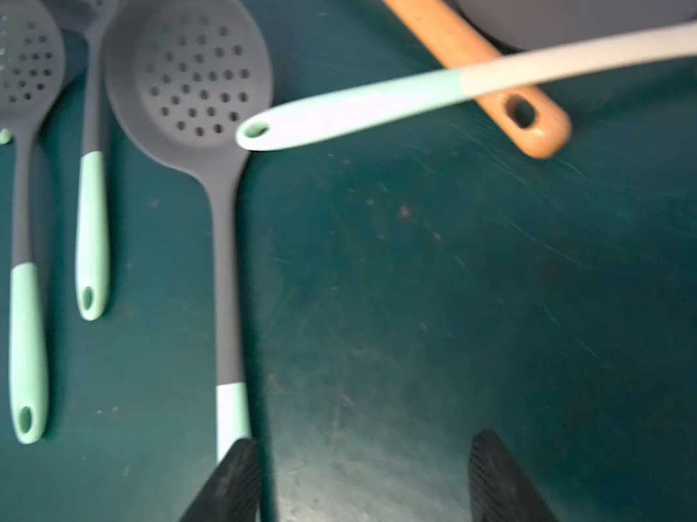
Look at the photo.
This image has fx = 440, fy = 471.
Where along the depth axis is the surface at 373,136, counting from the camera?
22.9 centimeters
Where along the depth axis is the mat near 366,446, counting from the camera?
19.7 centimeters
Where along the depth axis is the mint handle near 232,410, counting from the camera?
21.4 centimeters
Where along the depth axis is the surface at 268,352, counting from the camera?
22.5 centimeters
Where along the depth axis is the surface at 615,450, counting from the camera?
16.3 centimeters
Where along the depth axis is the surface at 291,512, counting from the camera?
20.4 centimeters
